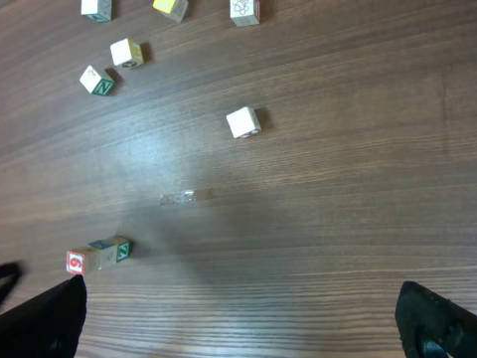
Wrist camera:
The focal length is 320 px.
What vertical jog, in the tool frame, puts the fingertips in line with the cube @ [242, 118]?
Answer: 2.9 centimeters down
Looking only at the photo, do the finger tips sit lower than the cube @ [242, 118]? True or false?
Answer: True
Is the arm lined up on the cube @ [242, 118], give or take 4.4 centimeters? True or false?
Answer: True
